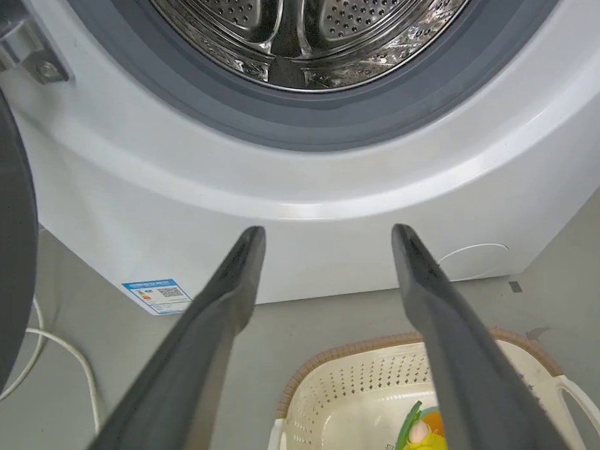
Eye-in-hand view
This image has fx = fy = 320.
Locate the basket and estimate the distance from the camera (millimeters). (x=345, y=393), 403 mm
